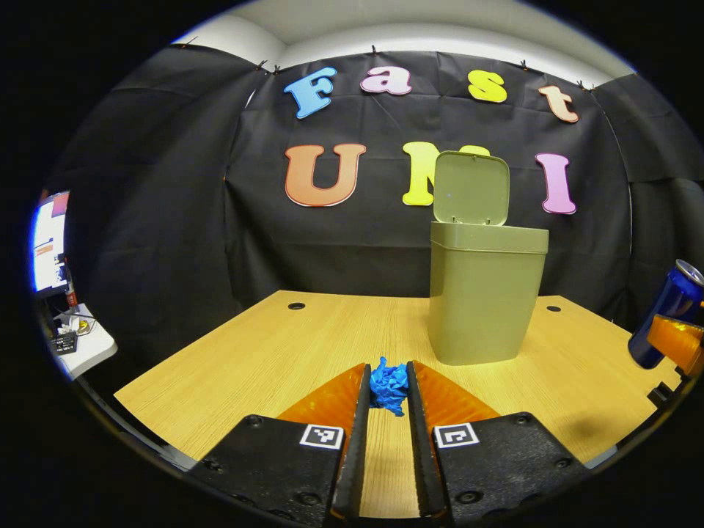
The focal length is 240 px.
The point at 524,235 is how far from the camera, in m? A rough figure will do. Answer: The depth of the point at 524,235 is 0.27 meters.
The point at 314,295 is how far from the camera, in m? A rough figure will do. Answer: The depth of the point at 314,295 is 0.74 meters.
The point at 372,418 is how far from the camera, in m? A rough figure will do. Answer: The depth of the point at 372,418 is 0.23 meters.
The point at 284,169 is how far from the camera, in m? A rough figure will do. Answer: The depth of the point at 284,169 is 0.75 meters.
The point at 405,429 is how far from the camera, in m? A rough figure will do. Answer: The depth of the point at 405,429 is 0.21 meters.
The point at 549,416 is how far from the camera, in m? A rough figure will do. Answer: The depth of the point at 549,416 is 0.16 meters.
